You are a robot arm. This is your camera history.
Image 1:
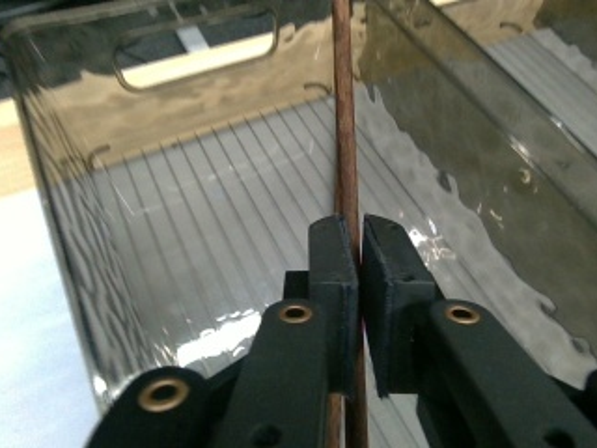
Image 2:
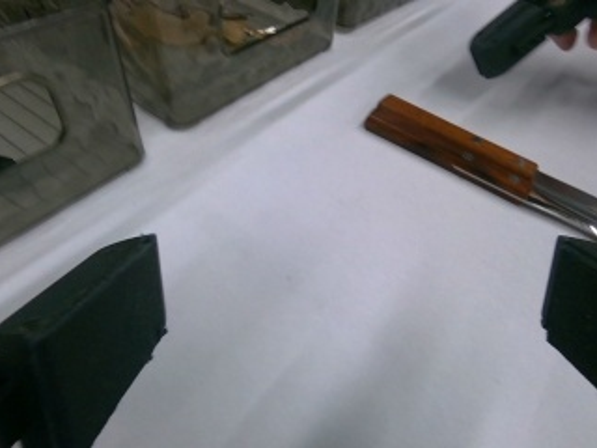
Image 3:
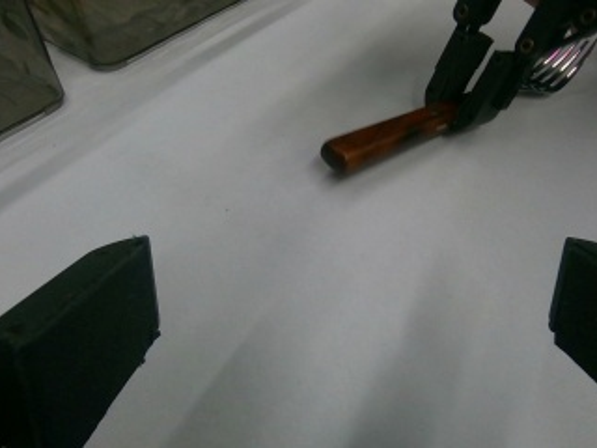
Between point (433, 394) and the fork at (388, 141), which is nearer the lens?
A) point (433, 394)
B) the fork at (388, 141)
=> A
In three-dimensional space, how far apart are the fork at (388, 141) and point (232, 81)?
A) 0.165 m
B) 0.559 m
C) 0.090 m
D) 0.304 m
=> C
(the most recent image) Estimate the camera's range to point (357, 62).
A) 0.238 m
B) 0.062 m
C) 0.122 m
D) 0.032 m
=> A
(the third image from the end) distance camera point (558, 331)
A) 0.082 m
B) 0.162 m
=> B
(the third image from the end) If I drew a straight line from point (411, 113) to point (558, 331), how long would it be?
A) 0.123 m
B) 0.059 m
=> A
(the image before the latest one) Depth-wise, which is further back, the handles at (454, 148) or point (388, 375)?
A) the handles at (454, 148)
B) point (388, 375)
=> A
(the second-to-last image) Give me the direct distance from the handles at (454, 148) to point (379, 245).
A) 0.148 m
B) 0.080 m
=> B
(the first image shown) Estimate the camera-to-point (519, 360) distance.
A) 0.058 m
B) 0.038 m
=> A
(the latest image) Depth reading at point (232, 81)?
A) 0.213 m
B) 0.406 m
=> A
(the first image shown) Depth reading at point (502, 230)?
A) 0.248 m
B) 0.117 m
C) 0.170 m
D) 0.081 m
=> C
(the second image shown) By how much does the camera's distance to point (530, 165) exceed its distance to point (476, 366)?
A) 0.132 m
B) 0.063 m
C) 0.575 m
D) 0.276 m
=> B
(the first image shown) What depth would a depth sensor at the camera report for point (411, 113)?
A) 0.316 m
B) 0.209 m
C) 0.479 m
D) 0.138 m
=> B
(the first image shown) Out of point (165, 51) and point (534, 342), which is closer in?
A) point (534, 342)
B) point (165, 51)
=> A
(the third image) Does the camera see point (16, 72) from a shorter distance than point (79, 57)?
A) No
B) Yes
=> B
